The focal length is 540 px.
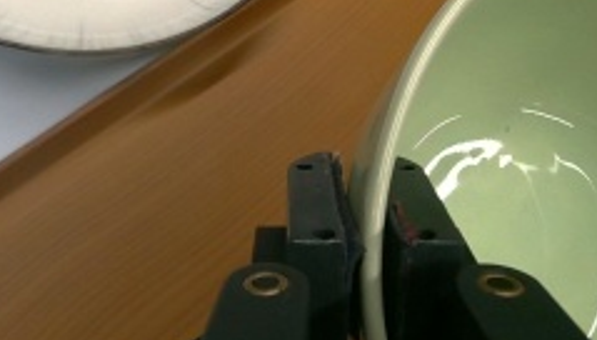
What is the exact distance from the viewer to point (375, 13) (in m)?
0.264

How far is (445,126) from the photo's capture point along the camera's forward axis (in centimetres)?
16.3

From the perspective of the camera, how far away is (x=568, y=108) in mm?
169

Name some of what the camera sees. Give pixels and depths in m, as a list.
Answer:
- tray (93,236): 0.199 m

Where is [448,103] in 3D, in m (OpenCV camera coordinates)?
(0.043, -0.019, 0.158)

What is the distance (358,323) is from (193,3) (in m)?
0.183

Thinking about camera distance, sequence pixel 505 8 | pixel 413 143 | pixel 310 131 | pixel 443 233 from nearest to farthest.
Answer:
pixel 443 233 → pixel 505 8 → pixel 413 143 → pixel 310 131

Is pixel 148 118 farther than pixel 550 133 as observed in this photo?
Yes

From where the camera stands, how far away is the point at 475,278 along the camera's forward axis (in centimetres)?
7.3

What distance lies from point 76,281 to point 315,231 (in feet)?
0.468

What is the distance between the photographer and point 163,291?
0.661 ft

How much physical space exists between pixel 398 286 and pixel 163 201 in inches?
5.79

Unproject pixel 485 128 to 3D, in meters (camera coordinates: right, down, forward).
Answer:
(0.058, -0.013, 0.169)

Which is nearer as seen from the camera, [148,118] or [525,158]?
[525,158]

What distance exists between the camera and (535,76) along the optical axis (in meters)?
0.163

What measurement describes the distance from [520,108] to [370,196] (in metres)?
0.104

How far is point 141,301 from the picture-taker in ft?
0.650

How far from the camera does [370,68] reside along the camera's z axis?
0.255 m
